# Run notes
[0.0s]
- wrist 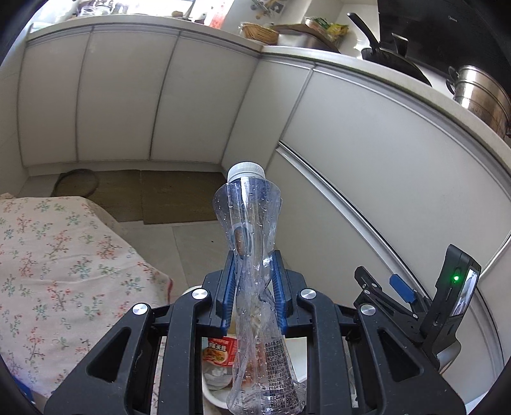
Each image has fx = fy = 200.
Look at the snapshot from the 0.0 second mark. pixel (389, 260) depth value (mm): 374
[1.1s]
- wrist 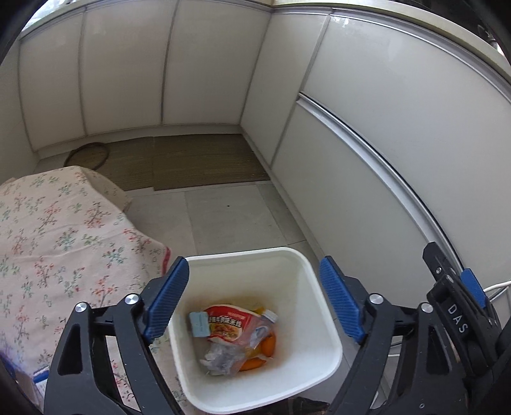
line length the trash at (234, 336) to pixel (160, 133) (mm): 917
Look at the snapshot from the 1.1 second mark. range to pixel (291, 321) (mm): 330
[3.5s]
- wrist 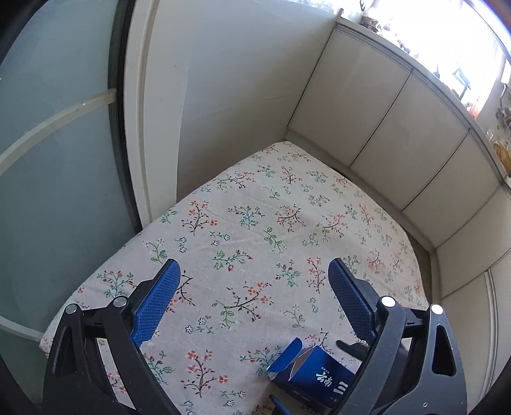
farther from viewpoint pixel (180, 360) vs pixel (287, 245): pixel (287, 245)
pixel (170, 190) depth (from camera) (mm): 279
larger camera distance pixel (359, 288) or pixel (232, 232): pixel (232, 232)
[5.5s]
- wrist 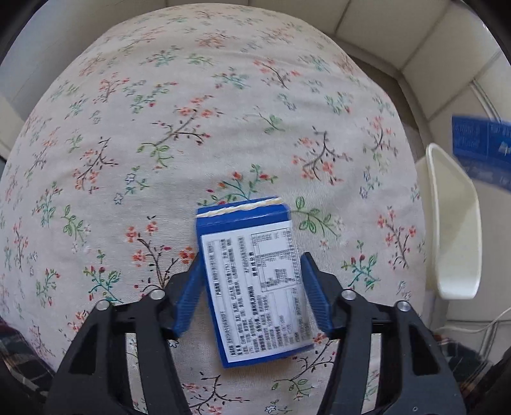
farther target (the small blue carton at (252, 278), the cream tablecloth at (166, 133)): cream tablecloth
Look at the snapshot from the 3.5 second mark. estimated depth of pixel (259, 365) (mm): 177
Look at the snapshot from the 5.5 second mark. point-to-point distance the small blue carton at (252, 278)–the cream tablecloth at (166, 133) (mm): 130
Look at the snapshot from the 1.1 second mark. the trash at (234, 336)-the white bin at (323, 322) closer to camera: white bin
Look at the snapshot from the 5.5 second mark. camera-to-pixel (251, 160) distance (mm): 145
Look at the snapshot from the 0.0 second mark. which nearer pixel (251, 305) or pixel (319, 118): pixel (251, 305)
